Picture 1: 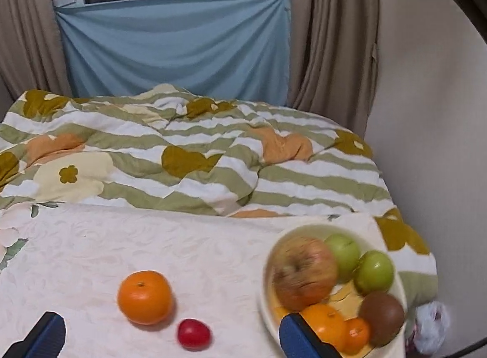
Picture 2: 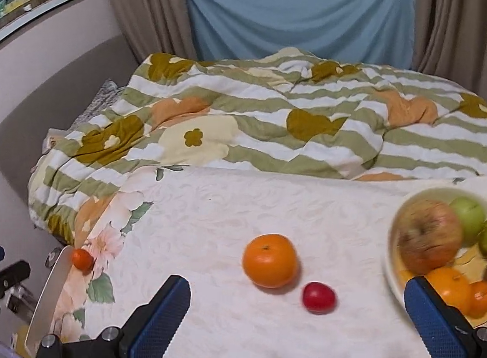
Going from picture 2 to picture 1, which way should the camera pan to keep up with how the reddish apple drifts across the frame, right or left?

Left

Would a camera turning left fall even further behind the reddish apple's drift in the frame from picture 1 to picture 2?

Yes

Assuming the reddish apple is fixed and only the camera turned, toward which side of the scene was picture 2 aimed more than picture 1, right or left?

Left

